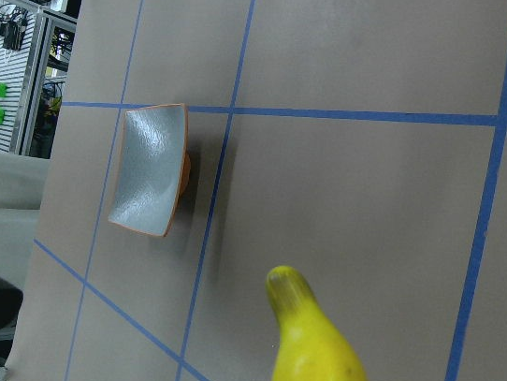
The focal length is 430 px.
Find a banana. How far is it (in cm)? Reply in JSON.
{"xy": [318, 364], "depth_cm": 15.0}
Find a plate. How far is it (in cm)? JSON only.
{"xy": [153, 171], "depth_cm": 70.2}
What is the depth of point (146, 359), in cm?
75.0
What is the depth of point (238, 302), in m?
0.605
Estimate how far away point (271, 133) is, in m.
0.603
